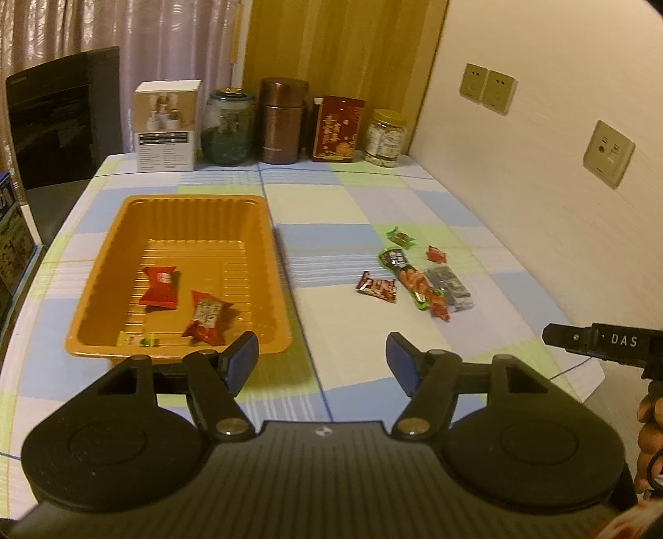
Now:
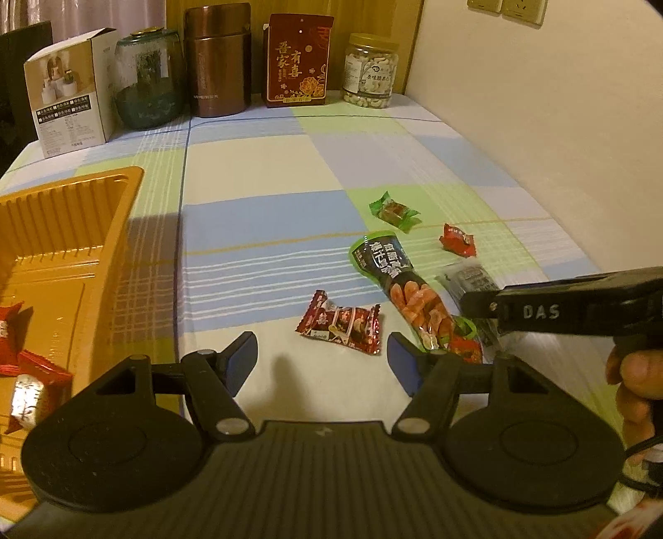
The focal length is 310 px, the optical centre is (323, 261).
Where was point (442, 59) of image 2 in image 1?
[437, 131]
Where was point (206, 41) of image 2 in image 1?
[276, 109]
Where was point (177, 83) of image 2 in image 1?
[249, 135]
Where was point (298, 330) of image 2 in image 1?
[357, 287]
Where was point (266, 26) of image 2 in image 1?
[317, 101]
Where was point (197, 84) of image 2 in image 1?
[265, 138]
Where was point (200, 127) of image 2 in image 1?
[267, 171]
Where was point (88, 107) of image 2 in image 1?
[185, 141]
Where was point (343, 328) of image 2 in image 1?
[378, 288]
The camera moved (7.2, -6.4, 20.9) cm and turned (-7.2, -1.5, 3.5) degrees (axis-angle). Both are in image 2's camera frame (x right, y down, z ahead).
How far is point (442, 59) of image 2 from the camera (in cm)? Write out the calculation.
Same point in image 1: (437, 131)
Lens distortion: too large to triangulate
Depth ≈ 48.6 cm
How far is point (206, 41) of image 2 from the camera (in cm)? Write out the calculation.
Same point in image 1: (276, 109)
Lens distortion: too large to triangulate
Depth ≈ 35.6 cm
